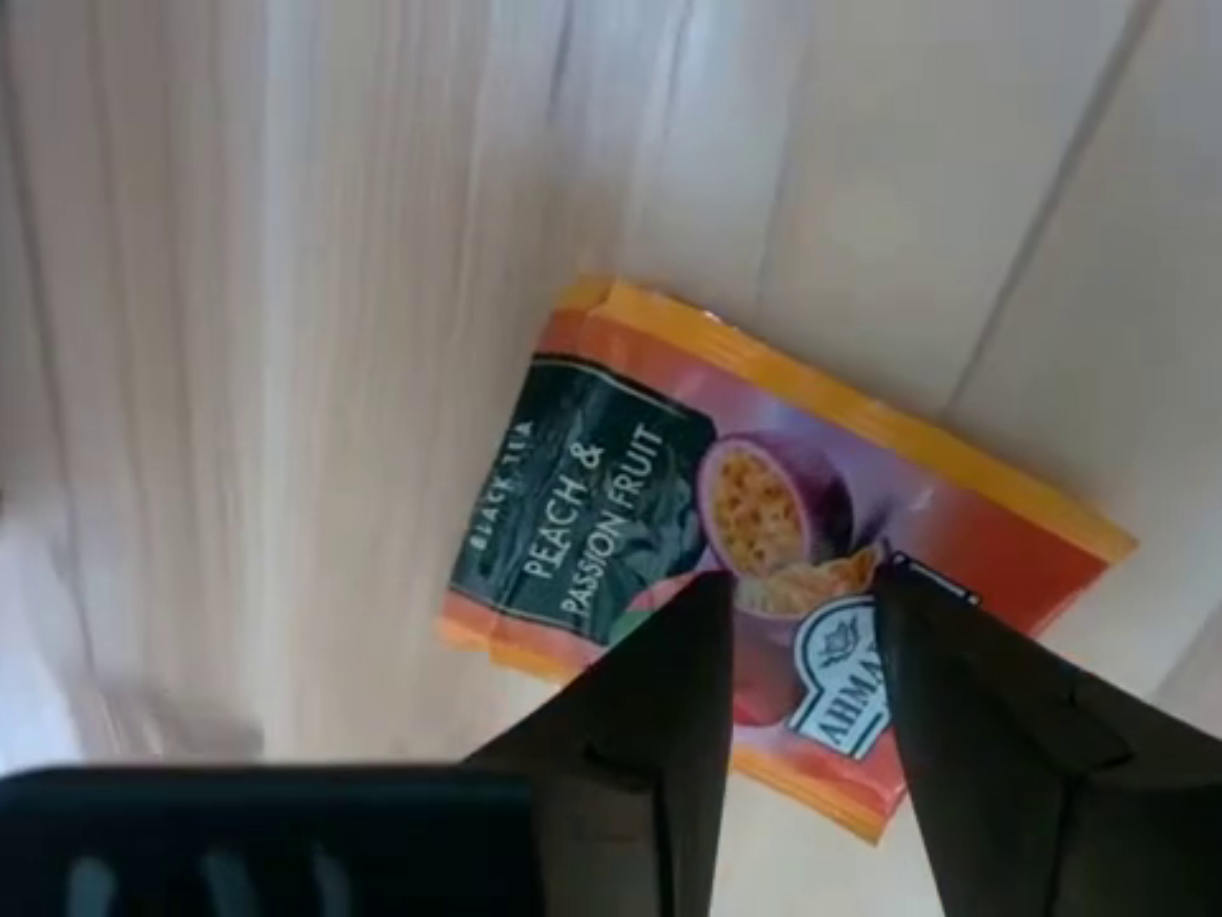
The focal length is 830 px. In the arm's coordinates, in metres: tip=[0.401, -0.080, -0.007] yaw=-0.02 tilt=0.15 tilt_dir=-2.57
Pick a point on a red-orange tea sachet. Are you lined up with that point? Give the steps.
Red-orange tea sachet: pixel (759, 574)
Spot straight below the gripper: (814, 610)
Gap right in the picture ≈ -0.007 m
Gap up in the picture ≈ 0.009 m
Picture right, in the arm's axes = (cos(yaw), sin(yaw)) = (cos(-0.02), sin(-0.02)) = (1.000, -0.020)
Picture up, in the arm's axes = (-sin(yaw), cos(yaw)) = (0.020, 1.000)
Move = gap right × picture right + gap up × picture up = -0.007 × (1.000, -0.020) + 0.009 × (0.020, 1.000) = (-0.007, 0.009) m
New position = tip + move = (0.401, -0.080) + (-0.007, 0.009) = (0.394, -0.071) m
Distance to move = √((-0.007)² + 0.009²) = 0.011 m
Lined up (within 0.02 m)? 0.011 < 0.02, so yes
